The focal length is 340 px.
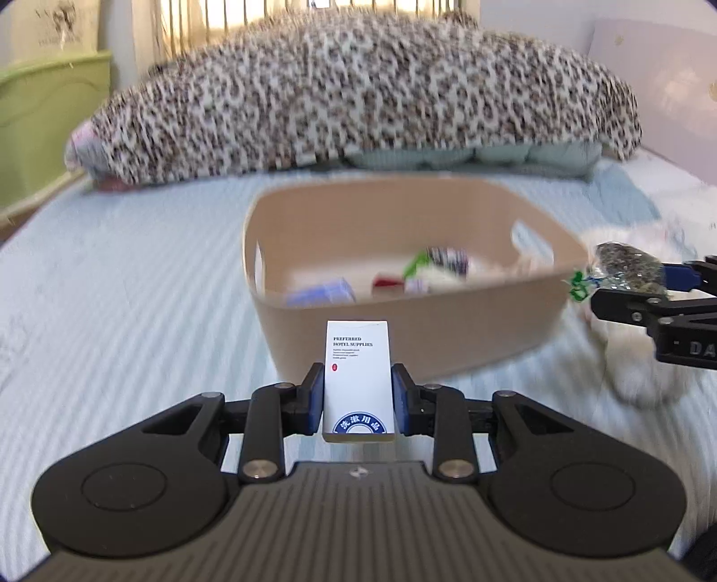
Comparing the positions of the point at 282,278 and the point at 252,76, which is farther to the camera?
the point at 252,76

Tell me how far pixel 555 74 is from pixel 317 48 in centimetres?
53.4

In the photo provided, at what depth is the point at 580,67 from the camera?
1.739 ft

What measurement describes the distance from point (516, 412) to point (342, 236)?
322 mm

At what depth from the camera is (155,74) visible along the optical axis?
101.7cm

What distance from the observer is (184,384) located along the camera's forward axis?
0.877 ft

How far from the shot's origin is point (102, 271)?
1.303ft

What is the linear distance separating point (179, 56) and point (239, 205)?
1112 millimetres

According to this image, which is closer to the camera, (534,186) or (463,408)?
(463,408)

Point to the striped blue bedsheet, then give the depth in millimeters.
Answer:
(111, 291), 362 millimeters

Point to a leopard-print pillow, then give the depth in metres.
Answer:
(358, 98), 0.583 metres

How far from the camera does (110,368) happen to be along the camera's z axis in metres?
0.269

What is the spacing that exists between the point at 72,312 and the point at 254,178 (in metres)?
0.452

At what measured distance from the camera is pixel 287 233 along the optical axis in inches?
14.12

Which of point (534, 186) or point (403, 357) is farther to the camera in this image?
point (534, 186)

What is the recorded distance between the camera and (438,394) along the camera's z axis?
99mm

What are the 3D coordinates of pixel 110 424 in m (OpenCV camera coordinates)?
(-0.226, 0.120, 0.222)

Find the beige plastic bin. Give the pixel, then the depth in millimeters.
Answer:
[403, 340], 227 millimeters

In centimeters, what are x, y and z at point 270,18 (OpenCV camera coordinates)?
(-41.3, -127.0, 112.3)

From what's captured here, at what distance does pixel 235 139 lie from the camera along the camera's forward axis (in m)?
0.622
